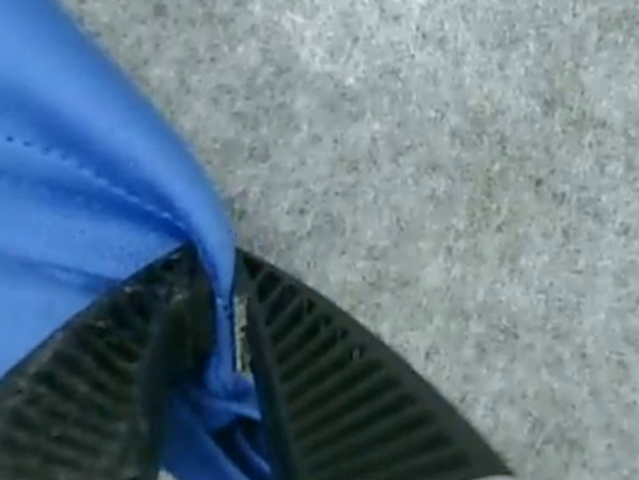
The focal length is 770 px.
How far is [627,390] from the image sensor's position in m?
0.19

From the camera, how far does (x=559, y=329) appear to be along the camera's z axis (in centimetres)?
18.5

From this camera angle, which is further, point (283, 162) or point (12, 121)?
point (283, 162)

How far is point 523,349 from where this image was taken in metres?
0.18

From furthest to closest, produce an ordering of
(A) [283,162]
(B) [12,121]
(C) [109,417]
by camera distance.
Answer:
1. (A) [283,162]
2. (B) [12,121]
3. (C) [109,417]

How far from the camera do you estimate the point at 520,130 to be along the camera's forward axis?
0.18 metres

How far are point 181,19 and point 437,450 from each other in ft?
0.33

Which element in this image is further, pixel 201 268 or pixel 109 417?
pixel 201 268

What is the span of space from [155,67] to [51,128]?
0.110 feet

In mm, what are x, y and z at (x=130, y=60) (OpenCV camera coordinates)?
(-38, -36, 151)

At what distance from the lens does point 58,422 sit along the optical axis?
0.09 metres

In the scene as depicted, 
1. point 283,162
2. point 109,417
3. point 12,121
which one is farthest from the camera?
point 283,162

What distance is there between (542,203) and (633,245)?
2.6 centimetres

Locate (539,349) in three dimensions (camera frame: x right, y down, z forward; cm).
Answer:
(5.0, 2.5, 18.4)

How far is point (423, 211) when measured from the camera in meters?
0.17

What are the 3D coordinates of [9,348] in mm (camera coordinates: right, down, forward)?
(-53, 19, 133)

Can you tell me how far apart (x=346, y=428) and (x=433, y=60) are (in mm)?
100

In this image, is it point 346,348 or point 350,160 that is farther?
point 350,160

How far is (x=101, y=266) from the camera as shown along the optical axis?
135mm

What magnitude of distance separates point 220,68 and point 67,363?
76mm

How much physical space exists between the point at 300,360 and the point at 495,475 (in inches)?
1.19

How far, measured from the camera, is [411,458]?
0.09 m

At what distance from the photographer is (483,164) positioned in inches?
6.93
